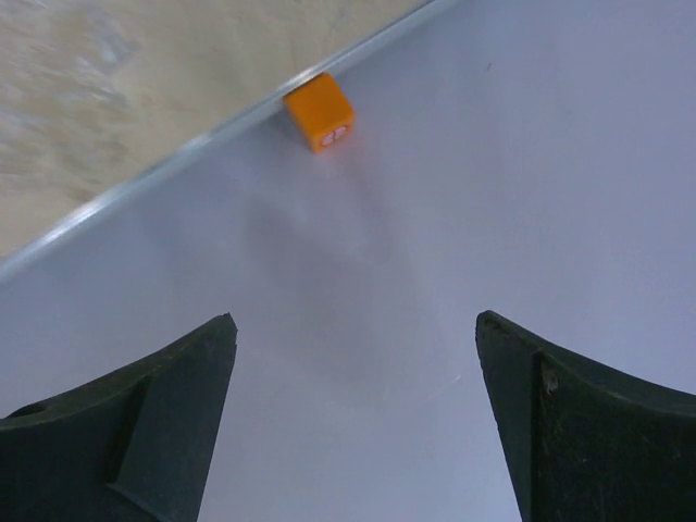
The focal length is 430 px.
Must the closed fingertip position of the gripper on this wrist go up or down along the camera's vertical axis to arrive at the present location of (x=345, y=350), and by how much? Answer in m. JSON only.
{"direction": "down", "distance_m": 0.026}

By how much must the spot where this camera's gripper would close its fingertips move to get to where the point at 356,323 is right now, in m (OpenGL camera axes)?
(0.002, -0.013, -0.068)

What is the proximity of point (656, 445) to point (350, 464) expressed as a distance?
0.533 feet

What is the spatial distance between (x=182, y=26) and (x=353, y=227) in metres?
0.120

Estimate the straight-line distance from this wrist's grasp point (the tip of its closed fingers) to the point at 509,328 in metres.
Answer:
0.055

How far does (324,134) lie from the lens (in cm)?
23.6

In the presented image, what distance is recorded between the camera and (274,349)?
219 mm

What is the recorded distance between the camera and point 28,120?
161 mm

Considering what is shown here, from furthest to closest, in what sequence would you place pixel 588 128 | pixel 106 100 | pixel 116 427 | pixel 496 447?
pixel 588 128
pixel 496 447
pixel 106 100
pixel 116 427

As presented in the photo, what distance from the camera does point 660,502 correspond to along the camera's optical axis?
0.062 metres

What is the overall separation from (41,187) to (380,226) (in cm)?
16.0

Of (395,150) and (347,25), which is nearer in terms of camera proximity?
(347,25)

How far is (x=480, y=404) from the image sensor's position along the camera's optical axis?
0.655 ft

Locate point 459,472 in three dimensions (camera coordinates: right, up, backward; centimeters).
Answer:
(4.7, -9.3, -19.2)

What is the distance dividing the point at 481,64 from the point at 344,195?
11.7cm

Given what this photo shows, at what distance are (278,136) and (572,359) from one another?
200mm

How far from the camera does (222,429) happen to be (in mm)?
210

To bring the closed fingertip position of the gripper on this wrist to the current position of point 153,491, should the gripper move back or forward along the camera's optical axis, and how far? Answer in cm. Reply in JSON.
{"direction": "back", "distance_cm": 6.2}

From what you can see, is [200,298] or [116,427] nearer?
[116,427]

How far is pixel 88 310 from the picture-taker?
0.229 m

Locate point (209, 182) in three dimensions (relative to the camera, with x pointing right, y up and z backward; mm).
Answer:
(-81, 47, -236)

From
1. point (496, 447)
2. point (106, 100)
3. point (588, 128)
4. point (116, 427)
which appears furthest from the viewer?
point (588, 128)

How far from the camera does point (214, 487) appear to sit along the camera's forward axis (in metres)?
0.202

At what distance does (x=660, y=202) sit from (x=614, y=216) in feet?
0.082

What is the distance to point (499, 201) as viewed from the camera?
22.9 cm

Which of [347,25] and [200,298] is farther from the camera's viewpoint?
[200,298]

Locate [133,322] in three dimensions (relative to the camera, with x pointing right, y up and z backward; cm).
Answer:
(-11.9, -3.0, -22.8)
